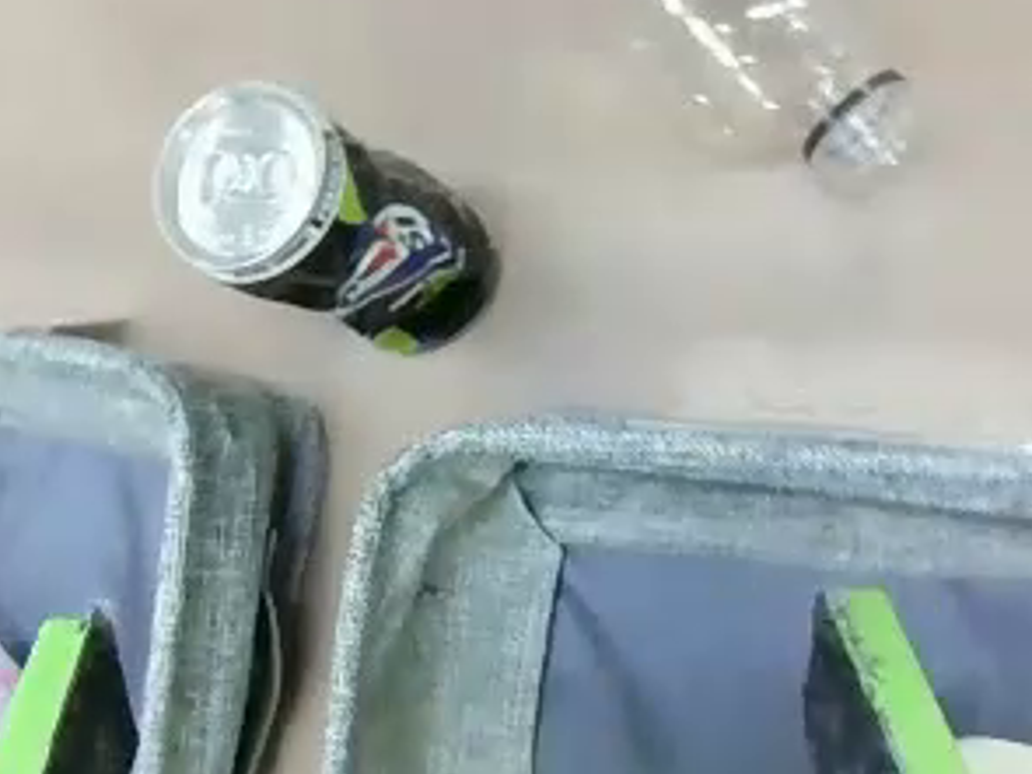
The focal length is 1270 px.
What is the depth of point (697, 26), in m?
0.44
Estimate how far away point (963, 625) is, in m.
0.36
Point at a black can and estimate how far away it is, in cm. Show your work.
Pixel: (278, 204)
Edge pixels: (277, 301), (370, 148)
Size in pixels = sqrt((370 - 277)**2 + (301 - 148)**2) = 179 px
Physical size ~ 5.0 cm
Depth = focal length * physical size / size in pixels = 1270 * 5.0 / 179 = 35.5 cm
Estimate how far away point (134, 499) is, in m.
0.46
